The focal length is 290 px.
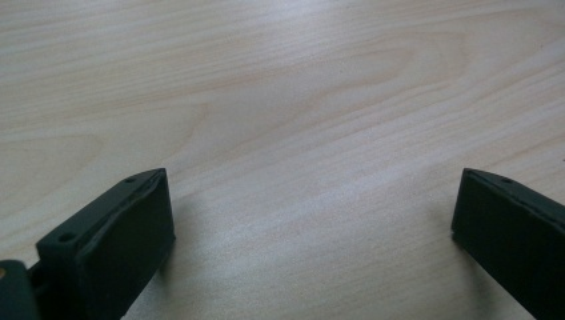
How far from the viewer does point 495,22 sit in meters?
0.146

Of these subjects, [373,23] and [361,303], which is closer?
[361,303]

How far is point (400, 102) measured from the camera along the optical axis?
12.3 cm

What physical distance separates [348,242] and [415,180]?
35 mm

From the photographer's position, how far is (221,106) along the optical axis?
12.2cm

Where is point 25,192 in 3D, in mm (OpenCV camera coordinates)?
(-94, 12, 105)

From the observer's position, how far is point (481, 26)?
145 millimetres

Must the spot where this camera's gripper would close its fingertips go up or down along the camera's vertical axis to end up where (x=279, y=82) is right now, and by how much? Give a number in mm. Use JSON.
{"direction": "up", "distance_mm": 42}

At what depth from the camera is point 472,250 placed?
78 mm

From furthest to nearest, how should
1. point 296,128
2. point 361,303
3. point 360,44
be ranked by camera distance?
point 360,44, point 296,128, point 361,303

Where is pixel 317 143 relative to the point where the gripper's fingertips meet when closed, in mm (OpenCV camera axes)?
(4, -14, 0)

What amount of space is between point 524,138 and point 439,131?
0.034m

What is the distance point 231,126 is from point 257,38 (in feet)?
0.172

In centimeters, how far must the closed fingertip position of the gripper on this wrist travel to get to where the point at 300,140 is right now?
1.5

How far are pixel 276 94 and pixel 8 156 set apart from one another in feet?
0.356

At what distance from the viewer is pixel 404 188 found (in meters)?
0.105

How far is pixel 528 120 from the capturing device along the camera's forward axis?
11.9cm

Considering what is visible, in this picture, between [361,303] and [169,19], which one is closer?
[361,303]

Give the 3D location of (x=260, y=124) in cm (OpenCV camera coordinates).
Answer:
(-0.9, -1.5, 11.8)

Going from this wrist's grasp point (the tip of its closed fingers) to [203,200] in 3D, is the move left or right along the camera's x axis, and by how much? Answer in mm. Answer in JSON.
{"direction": "left", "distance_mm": 38}

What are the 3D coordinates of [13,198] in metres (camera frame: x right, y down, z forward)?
(-0.098, 0.014, 0.104)

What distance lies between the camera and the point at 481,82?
0.129 metres

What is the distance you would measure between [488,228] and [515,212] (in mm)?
10

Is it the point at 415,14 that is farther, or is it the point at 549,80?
the point at 415,14

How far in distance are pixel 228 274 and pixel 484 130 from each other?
0.373 feet

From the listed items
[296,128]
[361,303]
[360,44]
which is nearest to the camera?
[361,303]

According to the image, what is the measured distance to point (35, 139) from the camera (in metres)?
0.115
